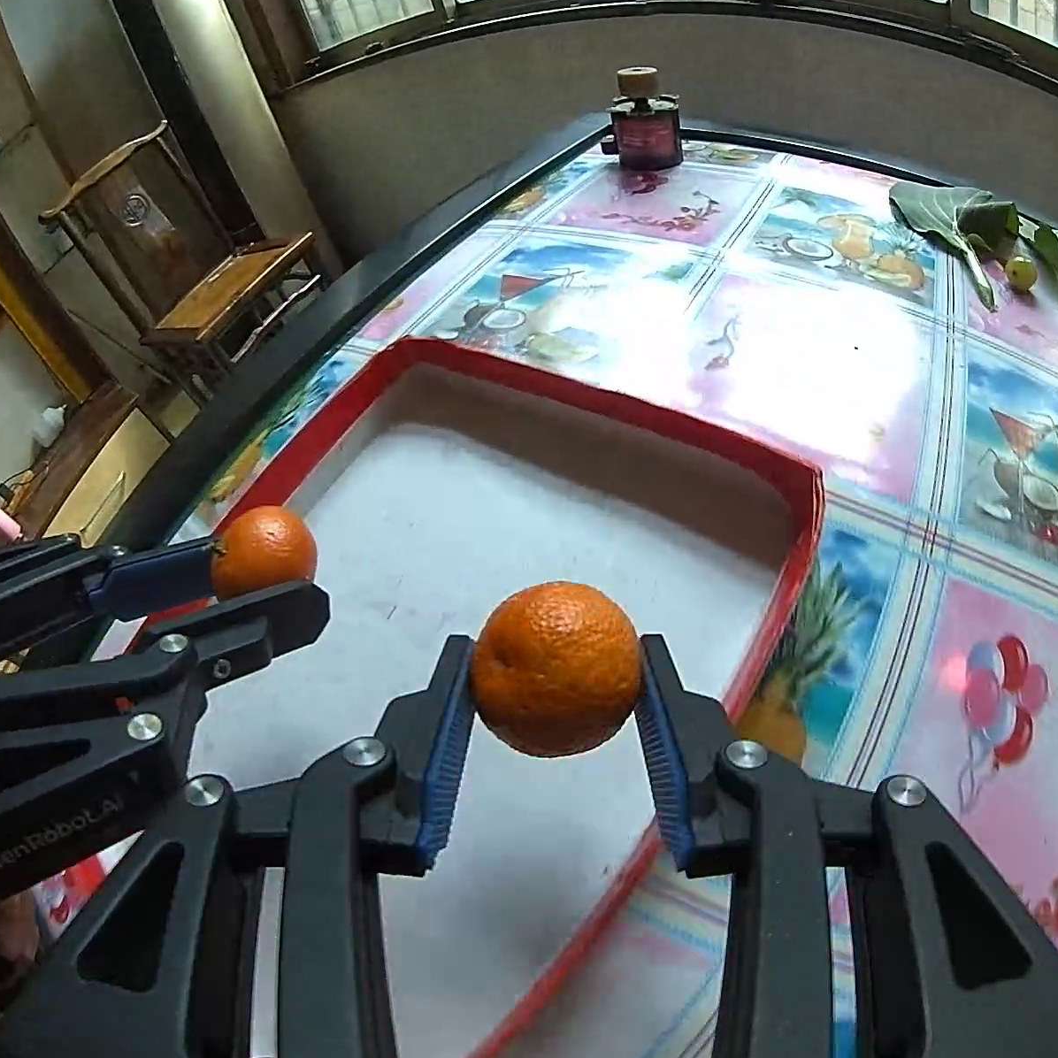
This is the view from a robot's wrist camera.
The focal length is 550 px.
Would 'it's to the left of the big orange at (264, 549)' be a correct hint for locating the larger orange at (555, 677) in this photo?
no
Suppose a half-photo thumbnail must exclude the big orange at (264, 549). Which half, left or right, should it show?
right
